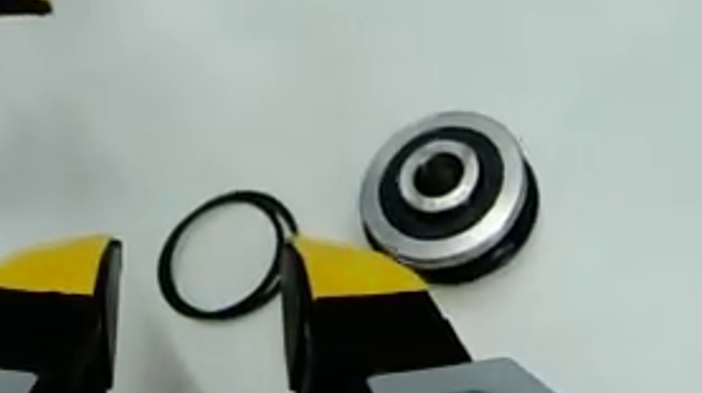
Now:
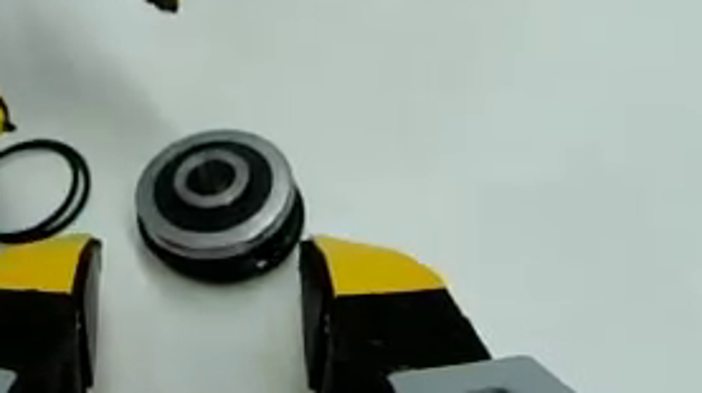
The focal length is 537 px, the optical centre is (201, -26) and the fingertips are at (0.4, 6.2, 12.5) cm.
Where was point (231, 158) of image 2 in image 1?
[454, 147]
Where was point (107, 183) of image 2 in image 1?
[313, 218]
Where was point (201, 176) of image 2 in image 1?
[427, 176]
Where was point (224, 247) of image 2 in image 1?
[470, 248]
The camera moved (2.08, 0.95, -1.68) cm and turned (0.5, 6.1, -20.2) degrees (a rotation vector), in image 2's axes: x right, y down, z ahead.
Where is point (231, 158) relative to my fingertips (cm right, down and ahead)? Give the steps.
Same point in image 1: (454, 147)
Lens distortion: too large to triangulate
Depth by eye ≈ 13.7 cm
Right of the camera ≈ 0.8 cm
Down from the camera ≈ 4.9 cm
From the fingertips = (right, down, depth) − fingertips = (0.8, 4.9, 13.7) − (0.4, 6.2, 12.5) = (0.4, -1.3, 1.2) cm
Would the fingertips close on that exact spot? maybe
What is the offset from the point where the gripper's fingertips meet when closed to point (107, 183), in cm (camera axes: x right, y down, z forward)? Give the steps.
Same point in image 1: (313, 218)
Lens distortion: too large to triangulate
Depth by eye ≈ 16.2 cm
Right of the camera ≈ -3.0 cm
Down from the camera ≈ 6.7 cm
From the fingertips = (right, down, depth) − fingertips = (-3.0, 6.7, 16.2) − (0.4, 6.2, 12.5) = (-3.4, 0.5, 3.7) cm
Would the fingertips close on that exact spot? no
